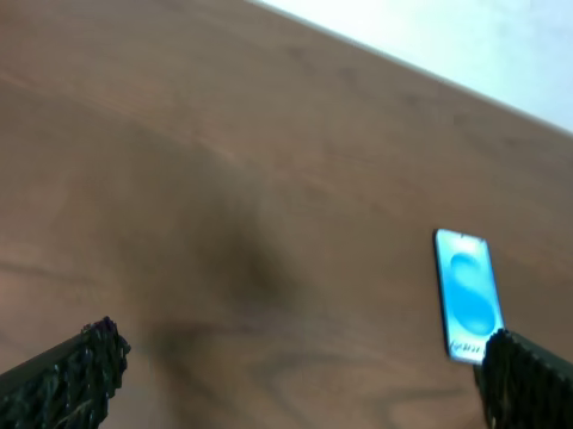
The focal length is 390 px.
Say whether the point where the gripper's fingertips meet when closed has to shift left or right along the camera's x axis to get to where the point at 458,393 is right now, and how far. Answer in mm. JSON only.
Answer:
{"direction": "right", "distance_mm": 168}

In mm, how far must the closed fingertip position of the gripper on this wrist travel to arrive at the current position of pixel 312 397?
275

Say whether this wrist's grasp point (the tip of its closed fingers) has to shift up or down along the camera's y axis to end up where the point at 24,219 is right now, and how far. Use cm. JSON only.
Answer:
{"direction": "up", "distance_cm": 2.9}

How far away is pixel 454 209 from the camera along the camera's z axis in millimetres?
512

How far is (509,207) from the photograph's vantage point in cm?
54.4

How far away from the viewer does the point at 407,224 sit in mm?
474

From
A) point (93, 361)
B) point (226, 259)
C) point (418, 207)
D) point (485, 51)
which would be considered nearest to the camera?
point (93, 361)

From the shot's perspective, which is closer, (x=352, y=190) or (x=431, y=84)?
(x=352, y=190)

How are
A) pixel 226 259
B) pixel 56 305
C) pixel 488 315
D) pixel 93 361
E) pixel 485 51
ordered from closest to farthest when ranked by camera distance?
pixel 93 361 < pixel 56 305 < pixel 226 259 < pixel 488 315 < pixel 485 51

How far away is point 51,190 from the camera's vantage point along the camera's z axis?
37.4 cm

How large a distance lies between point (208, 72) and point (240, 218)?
0.228 meters

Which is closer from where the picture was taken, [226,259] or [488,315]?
[226,259]

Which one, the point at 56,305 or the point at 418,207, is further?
the point at 418,207

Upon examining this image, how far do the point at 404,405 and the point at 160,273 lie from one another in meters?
0.257

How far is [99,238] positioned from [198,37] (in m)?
0.336

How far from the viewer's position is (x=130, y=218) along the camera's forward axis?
15.00 inches

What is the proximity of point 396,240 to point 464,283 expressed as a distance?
3.68 inches

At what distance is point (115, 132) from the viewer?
42.8cm

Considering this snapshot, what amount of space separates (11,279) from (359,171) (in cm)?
38.1

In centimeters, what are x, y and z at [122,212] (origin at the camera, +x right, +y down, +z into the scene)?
(-15.8, -0.2, 38.2)

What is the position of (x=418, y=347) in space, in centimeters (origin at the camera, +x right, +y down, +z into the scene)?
(13.5, 13.6, 39.0)

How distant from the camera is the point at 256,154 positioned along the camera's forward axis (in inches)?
18.35

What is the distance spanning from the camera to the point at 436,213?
497 millimetres

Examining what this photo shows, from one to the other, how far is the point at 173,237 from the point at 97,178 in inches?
3.90

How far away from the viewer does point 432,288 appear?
1.422 ft

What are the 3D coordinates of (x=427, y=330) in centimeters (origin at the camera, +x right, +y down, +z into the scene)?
(15.0, 12.3, 40.3)

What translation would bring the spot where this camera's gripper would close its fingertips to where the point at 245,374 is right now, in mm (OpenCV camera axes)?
(-39, 104, 239)
